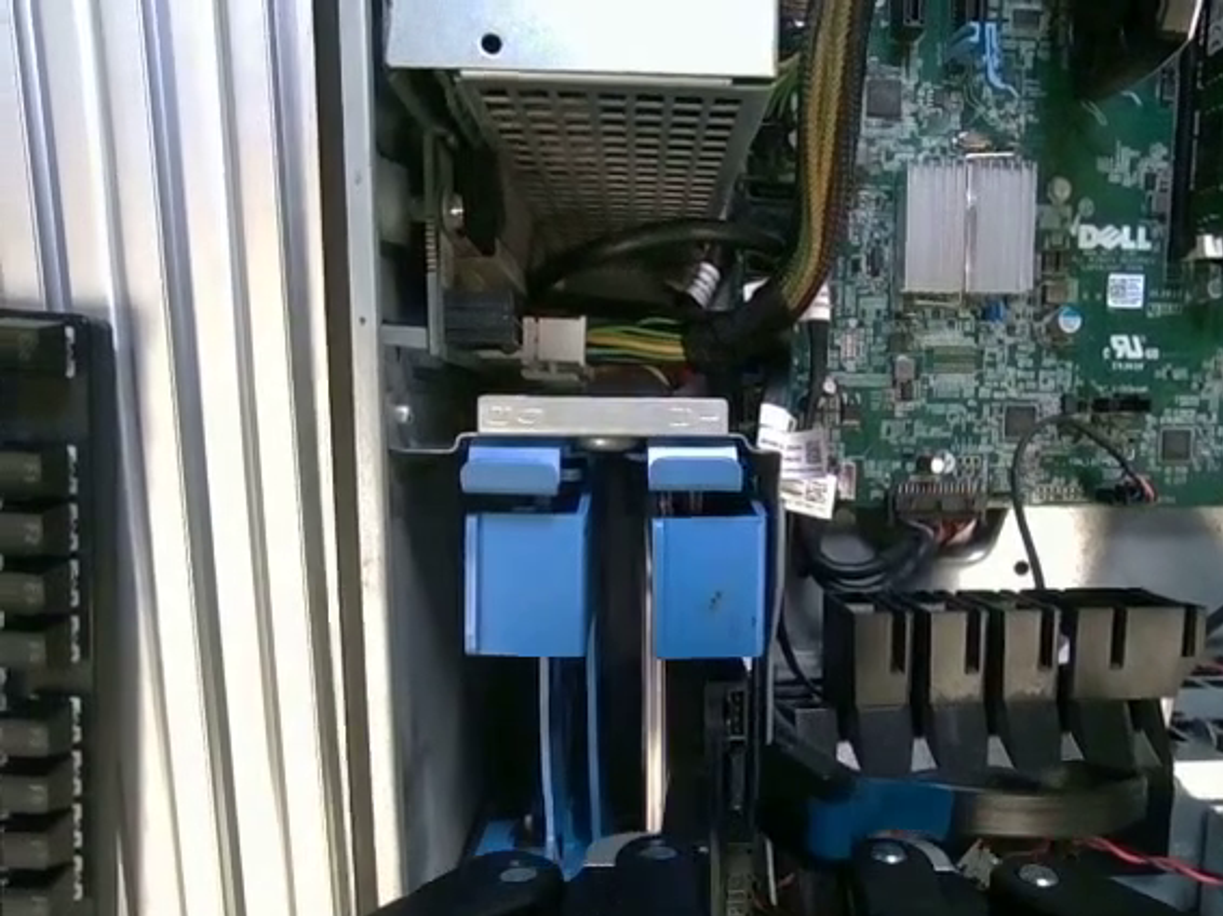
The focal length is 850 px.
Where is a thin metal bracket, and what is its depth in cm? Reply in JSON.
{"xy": [601, 409], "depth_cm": 15.2}
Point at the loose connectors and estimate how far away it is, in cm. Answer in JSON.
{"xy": [549, 340], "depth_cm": 20.2}
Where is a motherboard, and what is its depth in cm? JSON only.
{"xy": [1083, 279], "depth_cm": 29.3}
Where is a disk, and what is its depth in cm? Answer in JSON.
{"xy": [707, 554], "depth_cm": 15.6}
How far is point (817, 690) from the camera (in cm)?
25.6
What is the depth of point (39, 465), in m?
0.265
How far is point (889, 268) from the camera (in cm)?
28.8
